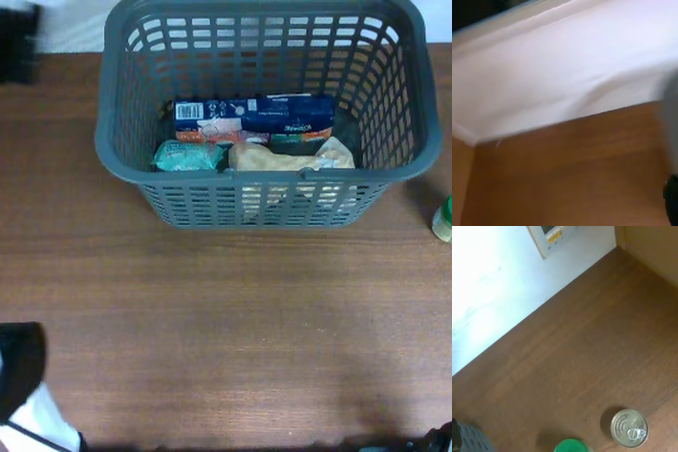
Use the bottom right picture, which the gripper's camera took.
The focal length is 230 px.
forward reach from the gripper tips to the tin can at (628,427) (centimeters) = 27.7
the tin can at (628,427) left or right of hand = right
